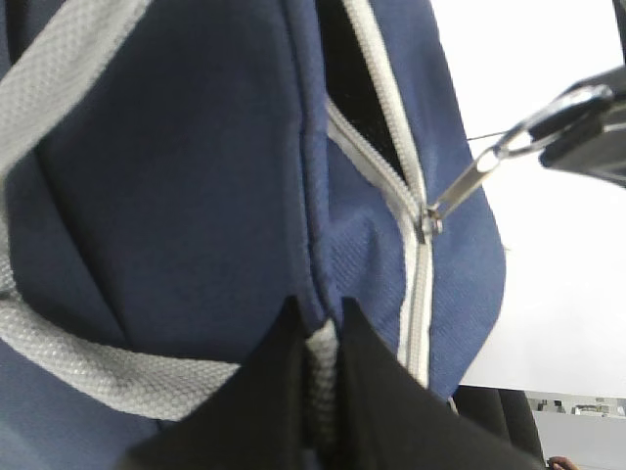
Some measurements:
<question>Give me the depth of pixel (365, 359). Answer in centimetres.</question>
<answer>8.7</answer>
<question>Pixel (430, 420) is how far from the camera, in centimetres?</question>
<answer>6.8</answer>
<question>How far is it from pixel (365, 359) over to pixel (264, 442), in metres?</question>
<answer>0.031</answer>
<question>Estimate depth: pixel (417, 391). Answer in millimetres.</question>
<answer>78</answer>
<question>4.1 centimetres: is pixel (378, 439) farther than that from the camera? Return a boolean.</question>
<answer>true</answer>
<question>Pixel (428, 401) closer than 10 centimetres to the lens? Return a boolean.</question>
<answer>true</answer>
